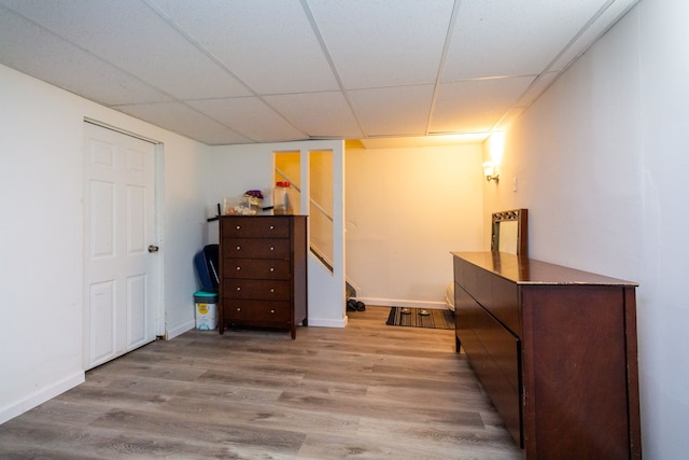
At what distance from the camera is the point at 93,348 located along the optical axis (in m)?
2.46

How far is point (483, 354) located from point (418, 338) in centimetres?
121

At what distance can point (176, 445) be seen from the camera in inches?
63.5

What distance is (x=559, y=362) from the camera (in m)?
1.31

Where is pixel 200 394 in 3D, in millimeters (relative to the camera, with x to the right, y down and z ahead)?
(-1007, 1154, 2100)

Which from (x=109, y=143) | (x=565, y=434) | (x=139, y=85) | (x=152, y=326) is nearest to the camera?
(x=565, y=434)

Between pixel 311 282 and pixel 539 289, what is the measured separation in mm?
2613

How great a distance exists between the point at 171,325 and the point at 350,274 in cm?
235

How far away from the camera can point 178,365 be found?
2.54m

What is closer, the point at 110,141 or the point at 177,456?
the point at 177,456

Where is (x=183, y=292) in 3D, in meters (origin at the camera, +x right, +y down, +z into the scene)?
(-1.80, 0.70, 3.36)

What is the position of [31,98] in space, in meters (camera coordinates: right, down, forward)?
(-2.05, -0.86, 1.96)

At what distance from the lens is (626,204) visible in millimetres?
1420

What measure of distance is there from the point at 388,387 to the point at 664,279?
166cm

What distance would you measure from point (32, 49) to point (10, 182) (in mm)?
811

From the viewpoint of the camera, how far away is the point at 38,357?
1.99 m

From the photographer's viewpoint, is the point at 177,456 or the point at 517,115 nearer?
the point at 177,456

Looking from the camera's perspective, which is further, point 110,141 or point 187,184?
point 187,184

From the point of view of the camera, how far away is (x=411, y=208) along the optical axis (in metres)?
4.25

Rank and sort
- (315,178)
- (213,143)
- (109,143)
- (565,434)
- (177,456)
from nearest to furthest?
(565,434) < (177,456) < (109,143) < (213,143) < (315,178)

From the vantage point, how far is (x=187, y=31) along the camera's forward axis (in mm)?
1522

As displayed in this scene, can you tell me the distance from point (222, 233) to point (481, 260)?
2.56 metres

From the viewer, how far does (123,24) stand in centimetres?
146
